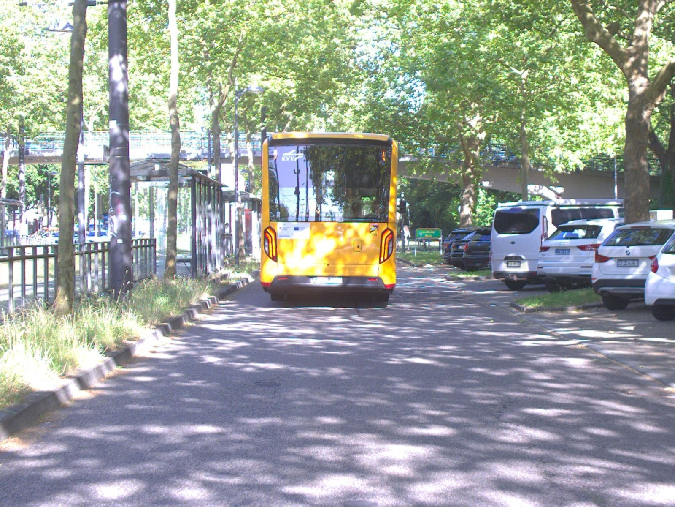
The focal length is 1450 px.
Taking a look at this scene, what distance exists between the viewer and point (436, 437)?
34.2 feet

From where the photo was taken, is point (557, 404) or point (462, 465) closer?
point (462, 465)

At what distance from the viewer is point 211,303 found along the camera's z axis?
81.3ft

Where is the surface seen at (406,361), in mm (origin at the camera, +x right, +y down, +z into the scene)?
(765, 1193, 16032)

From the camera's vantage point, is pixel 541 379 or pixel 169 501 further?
pixel 541 379

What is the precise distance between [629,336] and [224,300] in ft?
34.2

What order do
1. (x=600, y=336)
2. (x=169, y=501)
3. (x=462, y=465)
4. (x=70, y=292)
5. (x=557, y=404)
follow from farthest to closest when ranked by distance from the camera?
(x=600, y=336) > (x=70, y=292) > (x=557, y=404) > (x=462, y=465) > (x=169, y=501)

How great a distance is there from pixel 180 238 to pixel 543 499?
22.2 meters

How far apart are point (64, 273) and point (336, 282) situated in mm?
7469

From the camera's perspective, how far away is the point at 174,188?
3214 centimetres

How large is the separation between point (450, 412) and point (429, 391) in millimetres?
1510

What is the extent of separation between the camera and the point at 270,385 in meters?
13.6

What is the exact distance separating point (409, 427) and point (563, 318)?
12.7 meters

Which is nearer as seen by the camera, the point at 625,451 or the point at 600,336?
the point at 625,451

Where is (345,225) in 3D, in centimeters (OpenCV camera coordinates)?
(15, -50, 2616)

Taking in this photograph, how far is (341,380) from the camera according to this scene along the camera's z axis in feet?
46.3

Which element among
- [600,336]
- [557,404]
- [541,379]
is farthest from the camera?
[600,336]

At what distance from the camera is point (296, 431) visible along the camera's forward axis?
35.3 feet

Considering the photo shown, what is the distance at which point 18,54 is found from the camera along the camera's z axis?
53.2 m

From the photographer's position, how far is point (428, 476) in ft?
28.6

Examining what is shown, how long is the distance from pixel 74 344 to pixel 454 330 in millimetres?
7805

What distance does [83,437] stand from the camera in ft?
33.3

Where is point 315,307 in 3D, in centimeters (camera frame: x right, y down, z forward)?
(-39, 96, 2570)
